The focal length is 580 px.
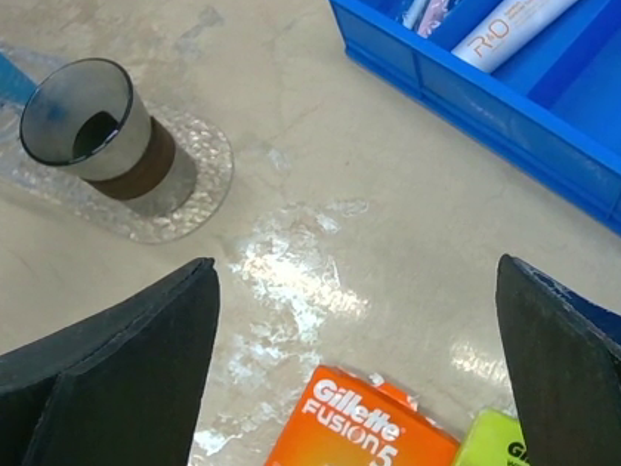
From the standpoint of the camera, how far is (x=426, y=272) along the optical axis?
401mm

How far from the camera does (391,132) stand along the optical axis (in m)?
0.447

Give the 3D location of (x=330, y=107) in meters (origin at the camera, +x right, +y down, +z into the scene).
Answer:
(0.017, -0.103, 0.471)

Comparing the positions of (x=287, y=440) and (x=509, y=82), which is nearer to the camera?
(x=287, y=440)

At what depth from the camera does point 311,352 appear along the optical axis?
404 millimetres

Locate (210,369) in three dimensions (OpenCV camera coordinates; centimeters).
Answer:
(-6.9, 9.5, 42.1)

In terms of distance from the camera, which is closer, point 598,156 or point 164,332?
point 164,332

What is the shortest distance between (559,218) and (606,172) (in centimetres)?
6.9

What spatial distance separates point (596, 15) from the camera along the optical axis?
367mm

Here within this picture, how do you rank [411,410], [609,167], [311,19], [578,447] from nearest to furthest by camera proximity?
[578,447] < [609,167] < [411,410] < [311,19]

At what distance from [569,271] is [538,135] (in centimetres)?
9.4

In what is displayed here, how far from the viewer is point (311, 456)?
359 mm

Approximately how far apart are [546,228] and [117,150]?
0.290m

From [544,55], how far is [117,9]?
41.1 centimetres

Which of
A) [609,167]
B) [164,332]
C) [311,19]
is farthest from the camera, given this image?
[311,19]

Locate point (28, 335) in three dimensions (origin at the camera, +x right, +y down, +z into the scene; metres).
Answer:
(-0.218, 0.079, 0.474)

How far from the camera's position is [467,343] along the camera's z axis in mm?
376

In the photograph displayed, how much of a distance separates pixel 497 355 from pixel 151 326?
30.8 cm

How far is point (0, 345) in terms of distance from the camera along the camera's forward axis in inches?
18.79

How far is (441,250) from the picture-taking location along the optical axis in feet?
1.324

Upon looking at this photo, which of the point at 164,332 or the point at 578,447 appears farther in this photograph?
the point at 164,332

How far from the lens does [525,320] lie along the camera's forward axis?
4.68 inches

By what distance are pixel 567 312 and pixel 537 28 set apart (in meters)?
0.386
